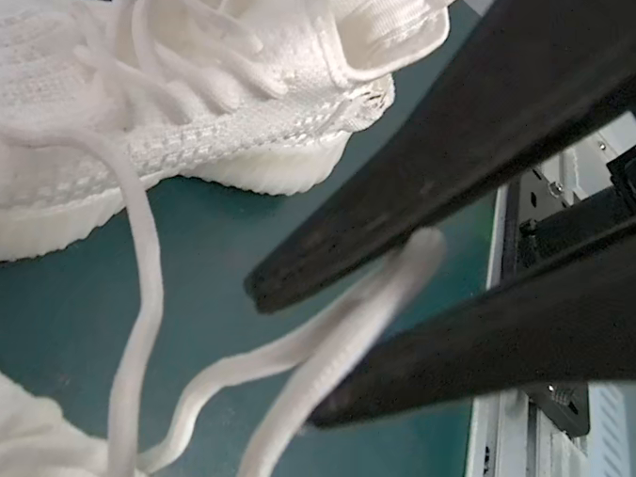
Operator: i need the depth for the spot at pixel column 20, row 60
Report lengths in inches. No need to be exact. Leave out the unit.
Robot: 7
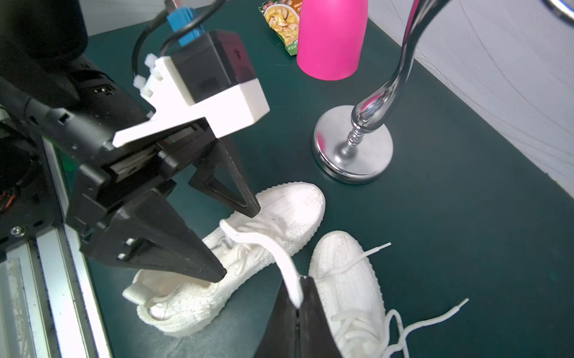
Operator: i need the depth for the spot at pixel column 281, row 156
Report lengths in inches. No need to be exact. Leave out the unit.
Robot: 14
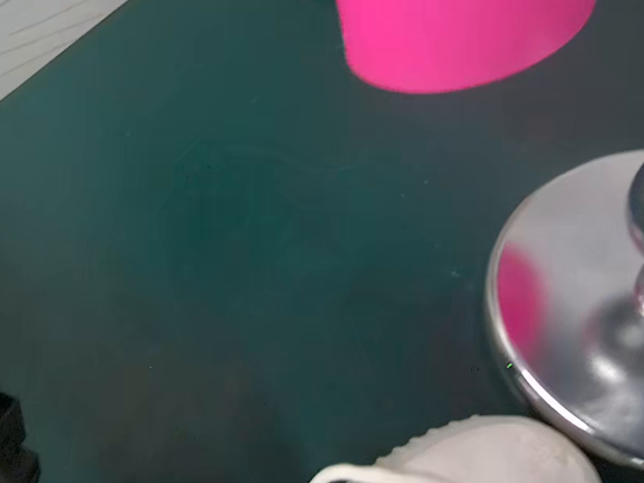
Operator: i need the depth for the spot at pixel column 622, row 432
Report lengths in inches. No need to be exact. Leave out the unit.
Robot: 9
